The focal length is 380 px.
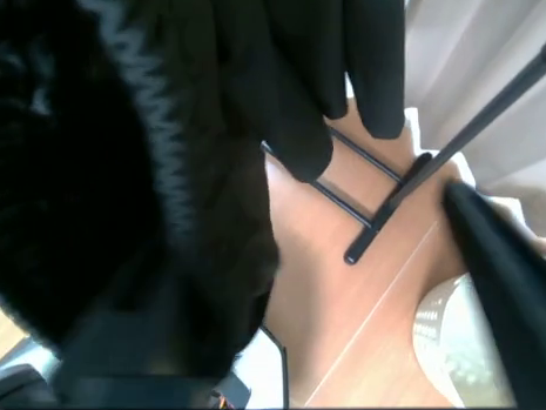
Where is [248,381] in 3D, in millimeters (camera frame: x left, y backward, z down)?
(50, -803, 368)

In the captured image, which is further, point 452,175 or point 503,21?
point 452,175

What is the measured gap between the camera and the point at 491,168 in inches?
38.59

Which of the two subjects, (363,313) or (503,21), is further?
(363,313)

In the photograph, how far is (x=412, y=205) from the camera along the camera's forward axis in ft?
3.67

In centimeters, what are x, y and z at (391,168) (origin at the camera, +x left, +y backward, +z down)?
(-36.4, -115.3, -11.1)

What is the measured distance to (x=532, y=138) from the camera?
78.8 cm

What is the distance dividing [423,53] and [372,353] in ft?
2.56

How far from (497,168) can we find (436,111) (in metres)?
0.22

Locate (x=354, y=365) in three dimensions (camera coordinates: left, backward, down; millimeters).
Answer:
(-223, -1034, 442)

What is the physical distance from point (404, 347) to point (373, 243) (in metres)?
0.30

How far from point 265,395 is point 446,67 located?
2.793 ft

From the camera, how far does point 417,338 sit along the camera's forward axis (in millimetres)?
962

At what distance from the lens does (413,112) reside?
45.18 inches

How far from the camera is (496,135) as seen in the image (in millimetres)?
899

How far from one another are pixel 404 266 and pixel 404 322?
0.16 m

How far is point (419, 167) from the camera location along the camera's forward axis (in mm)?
1131

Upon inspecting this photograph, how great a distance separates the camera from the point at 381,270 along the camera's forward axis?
1.08 m

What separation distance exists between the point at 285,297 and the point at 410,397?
432 mm

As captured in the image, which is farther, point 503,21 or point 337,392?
point 337,392

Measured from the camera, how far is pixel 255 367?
81.9cm
